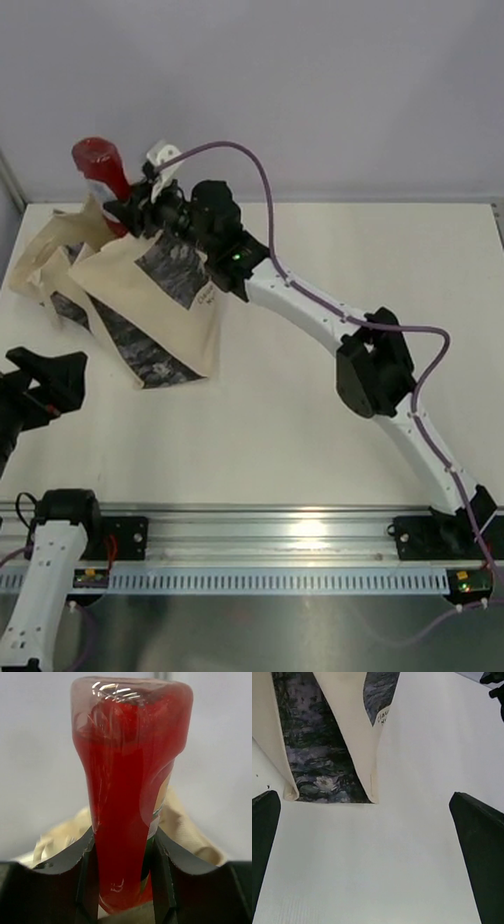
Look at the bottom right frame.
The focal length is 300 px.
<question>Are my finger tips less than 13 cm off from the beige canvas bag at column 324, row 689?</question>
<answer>no</answer>
